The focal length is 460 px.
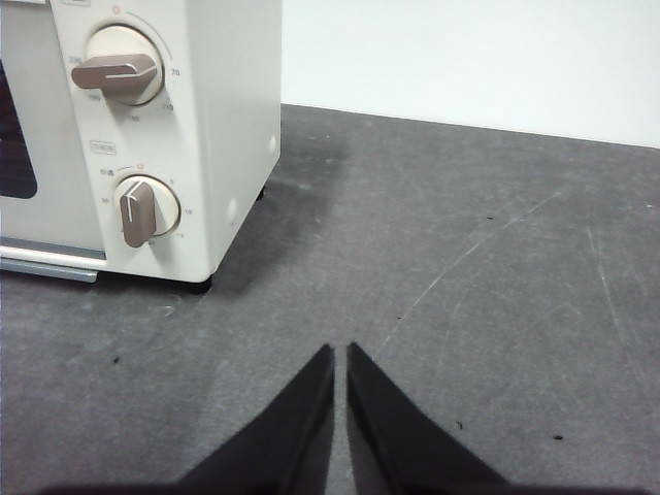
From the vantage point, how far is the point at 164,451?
22.5cm

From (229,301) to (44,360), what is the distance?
0.359ft

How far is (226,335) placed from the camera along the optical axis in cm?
29.2

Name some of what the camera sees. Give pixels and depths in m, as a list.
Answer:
- knobs (114, 71): 0.203 m

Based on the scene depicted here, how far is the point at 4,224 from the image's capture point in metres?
0.28

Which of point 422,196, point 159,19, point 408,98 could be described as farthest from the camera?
point 408,98

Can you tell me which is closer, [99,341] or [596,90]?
[99,341]

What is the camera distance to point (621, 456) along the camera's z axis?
9.61 inches

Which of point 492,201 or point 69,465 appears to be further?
point 492,201

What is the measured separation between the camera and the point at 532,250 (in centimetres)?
40.9

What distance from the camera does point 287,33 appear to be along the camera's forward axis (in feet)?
2.11

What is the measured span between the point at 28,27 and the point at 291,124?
1.392 ft

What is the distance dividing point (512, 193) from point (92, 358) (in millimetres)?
423

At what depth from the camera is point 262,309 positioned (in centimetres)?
31.4

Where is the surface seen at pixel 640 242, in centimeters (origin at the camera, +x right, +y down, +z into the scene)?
(28.3, -0.3, 43.7)

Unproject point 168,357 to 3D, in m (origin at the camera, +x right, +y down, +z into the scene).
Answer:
(-0.099, 0.065, 0.273)

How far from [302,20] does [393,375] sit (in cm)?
52.9

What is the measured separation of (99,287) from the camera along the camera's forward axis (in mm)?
318
